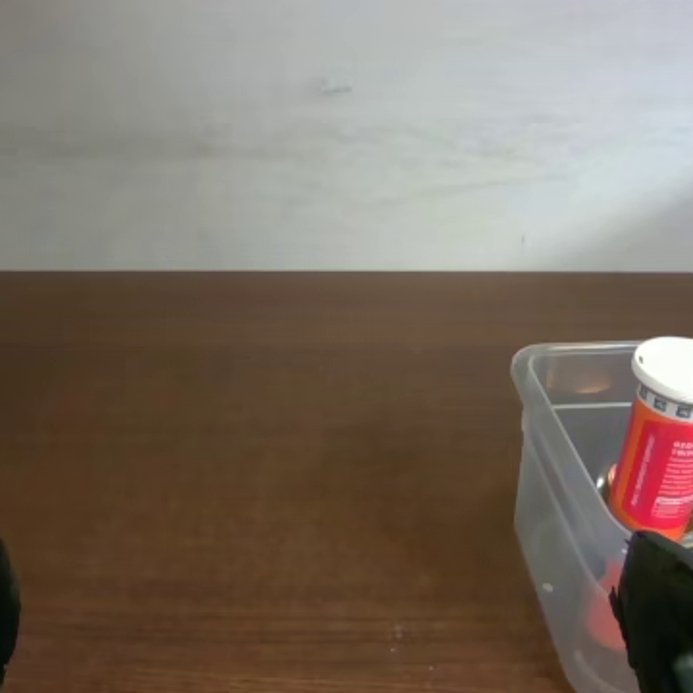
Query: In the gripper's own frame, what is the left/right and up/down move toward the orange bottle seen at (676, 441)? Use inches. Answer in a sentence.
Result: You'd move 4.5 in to the right and 1.7 in down.
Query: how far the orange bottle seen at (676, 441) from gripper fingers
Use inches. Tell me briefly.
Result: Roughly 6.2 in.
